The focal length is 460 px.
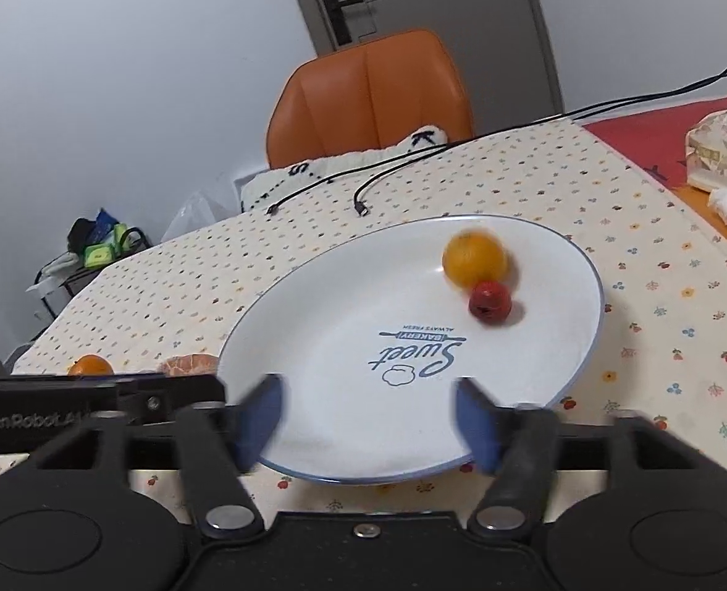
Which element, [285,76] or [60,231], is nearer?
[285,76]

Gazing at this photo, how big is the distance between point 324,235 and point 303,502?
301mm

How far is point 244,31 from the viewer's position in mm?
1517

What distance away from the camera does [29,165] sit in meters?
1.753

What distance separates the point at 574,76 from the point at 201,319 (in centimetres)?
158.7

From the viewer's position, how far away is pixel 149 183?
1834mm

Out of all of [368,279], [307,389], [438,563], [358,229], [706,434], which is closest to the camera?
[438,563]

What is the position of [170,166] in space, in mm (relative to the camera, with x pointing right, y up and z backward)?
(-828, 543, -1797)

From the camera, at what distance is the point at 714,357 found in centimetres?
17.8

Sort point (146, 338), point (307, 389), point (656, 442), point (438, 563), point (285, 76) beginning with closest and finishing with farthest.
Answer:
point (438, 563) → point (656, 442) → point (307, 389) → point (146, 338) → point (285, 76)

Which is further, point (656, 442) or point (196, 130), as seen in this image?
point (196, 130)

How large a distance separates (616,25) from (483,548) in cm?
139.9

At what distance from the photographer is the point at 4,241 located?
77.16 inches

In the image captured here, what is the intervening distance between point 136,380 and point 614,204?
344mm

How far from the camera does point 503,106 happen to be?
65.51 inches

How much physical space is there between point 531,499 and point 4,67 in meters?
2.493

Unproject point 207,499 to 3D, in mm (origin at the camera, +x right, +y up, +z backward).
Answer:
(-23, -31, -62)

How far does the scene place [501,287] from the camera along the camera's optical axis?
9.69 inches

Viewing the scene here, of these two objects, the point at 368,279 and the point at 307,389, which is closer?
the point at 307,389

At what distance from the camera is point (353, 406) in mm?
239

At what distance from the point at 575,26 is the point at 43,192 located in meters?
2.396

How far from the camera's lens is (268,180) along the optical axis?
969 millimetres

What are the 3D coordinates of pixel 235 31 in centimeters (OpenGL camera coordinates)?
(-49.8, 100.9, -151.7)
